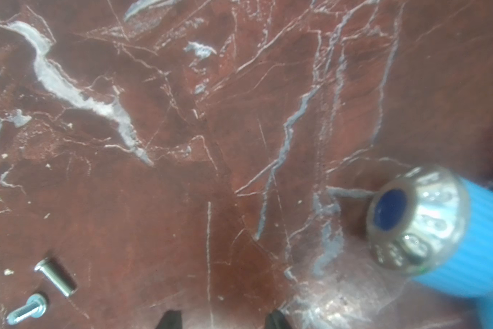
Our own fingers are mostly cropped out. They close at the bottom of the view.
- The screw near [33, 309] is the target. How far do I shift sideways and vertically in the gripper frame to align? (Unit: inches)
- 4 inches to the left and 1 inch down.
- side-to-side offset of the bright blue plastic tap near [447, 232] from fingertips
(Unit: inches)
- 3 inches to the right.
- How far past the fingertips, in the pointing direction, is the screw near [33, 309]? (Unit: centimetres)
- 2 centimetres.
